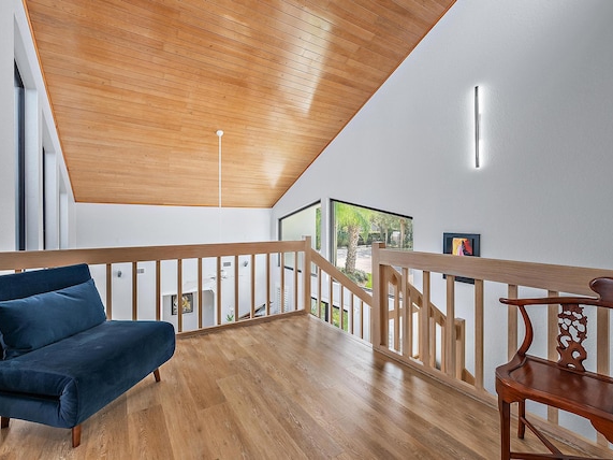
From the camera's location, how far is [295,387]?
2.09 metres

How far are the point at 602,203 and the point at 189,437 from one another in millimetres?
3497

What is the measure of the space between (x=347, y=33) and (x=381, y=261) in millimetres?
2763

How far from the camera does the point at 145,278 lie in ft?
22.0

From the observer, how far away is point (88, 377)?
148cm

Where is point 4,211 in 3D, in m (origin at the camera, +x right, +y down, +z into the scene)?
(-2.16, -0.13, 2.35)

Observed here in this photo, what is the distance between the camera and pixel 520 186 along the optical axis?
10.9ft

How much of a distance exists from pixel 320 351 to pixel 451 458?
1.28 m

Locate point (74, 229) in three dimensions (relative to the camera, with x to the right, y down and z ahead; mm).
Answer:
(-4002, -8, 5677)

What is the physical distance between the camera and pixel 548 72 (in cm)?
312

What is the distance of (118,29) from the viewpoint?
10.4 feet

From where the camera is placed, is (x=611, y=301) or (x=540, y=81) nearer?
(x=611, y=301)

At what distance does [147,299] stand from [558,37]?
7393 mm

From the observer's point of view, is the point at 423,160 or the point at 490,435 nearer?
the point at 490,435

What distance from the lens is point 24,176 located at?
3.19 meters

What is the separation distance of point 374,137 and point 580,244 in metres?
2.81

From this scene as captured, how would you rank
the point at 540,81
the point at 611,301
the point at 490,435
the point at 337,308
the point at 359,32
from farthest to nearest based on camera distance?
the point at 337,308
the point at 359,32
the point at 540,81
the point at 490,435
the point at 611,301

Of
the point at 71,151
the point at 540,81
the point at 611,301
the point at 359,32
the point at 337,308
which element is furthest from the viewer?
the point at 337,308

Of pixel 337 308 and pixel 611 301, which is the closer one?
pixel 611 301

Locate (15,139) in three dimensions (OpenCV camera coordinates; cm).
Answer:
(-237, -74, 267)

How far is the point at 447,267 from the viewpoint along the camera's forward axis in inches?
80.2

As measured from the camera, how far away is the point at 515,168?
3341 mm

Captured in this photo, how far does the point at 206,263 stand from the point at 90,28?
16.4ft
